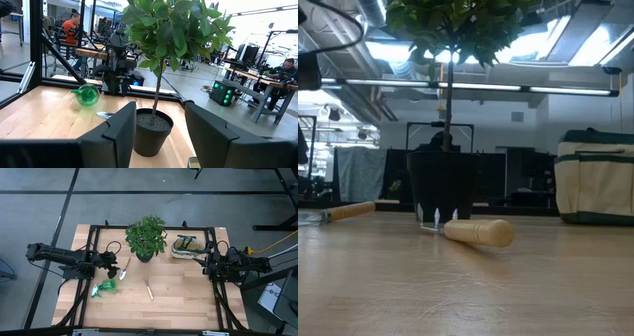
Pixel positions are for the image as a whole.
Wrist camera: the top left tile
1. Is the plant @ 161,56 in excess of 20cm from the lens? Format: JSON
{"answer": true}
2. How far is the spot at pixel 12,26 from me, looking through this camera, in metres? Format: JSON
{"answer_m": 4.469}
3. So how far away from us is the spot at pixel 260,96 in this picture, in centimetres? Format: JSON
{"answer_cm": 297.0}
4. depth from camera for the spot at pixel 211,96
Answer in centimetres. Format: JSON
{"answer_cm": 372.3}
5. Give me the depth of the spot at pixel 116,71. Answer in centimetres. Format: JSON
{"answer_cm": 56.6}
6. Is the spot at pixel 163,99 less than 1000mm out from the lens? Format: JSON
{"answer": true}
